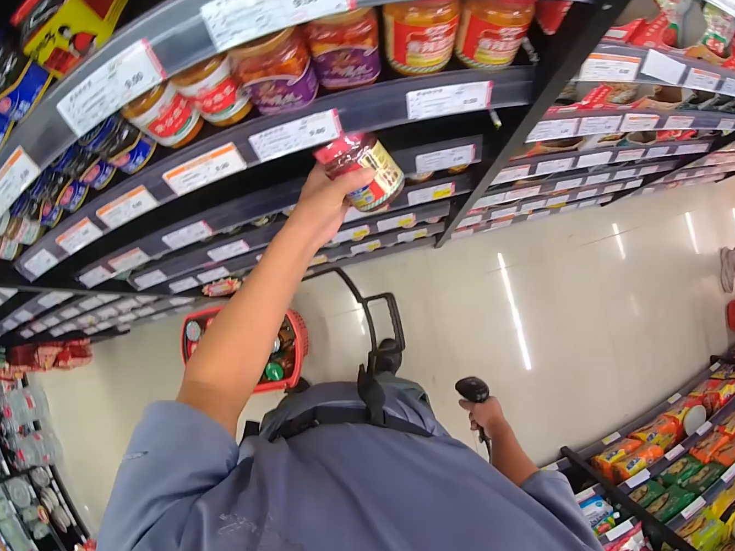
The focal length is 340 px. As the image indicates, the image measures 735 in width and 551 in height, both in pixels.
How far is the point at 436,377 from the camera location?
1.296 metres

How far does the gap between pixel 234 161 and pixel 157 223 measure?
0.250m

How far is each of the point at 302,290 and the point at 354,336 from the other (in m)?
0.292

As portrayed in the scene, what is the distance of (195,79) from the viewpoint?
0.233 metres

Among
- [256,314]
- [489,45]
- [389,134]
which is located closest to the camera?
[489,45]

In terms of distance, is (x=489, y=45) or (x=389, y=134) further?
(x=389, y=134)

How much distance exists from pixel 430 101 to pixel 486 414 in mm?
588

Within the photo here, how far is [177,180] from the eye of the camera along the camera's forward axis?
0.336m

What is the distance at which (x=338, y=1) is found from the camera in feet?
0.531

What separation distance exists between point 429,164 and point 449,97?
0.176m

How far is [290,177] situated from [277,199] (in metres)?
0.048

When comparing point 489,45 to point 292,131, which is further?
point 292,131

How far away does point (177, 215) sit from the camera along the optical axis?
0.478m

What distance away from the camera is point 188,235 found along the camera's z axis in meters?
0.517

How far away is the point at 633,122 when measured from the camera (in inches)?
16.52

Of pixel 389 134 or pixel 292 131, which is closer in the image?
pixel 292 131

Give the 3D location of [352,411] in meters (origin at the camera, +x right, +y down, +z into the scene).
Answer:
(-0.021, 0.173, 0.406)

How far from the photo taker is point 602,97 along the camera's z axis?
1.191 feet

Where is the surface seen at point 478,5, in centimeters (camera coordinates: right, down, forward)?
(9.1, -24.4, 21.8)

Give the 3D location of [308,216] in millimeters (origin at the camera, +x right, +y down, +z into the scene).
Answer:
(-67, -65, 372)

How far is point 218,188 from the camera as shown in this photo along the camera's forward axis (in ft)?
1.433

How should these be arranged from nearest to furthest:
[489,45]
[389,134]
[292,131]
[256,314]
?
[489,45]
[292,131]
[256,314]
[389,134]

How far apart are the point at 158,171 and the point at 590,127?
24.68 inches
